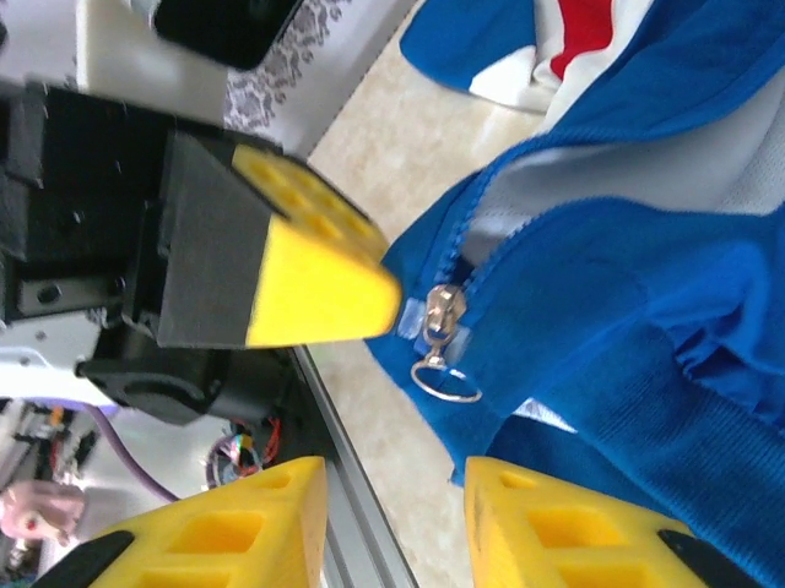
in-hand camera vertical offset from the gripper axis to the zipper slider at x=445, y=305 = 1.8 centimeters up
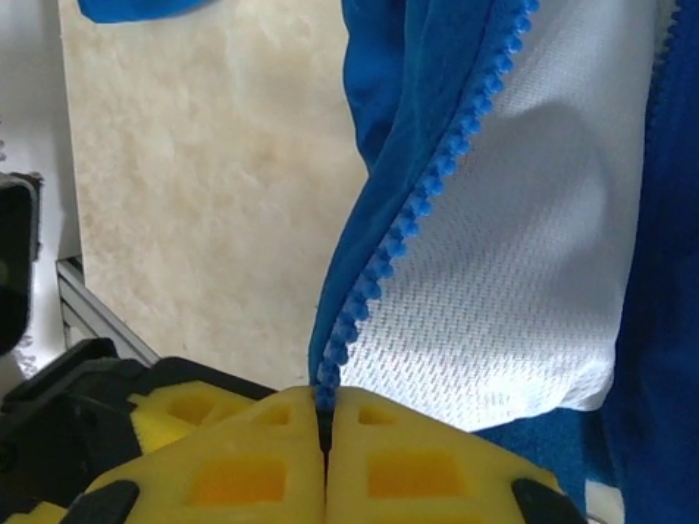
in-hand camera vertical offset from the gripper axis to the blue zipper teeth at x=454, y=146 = 4.1 centimeters up
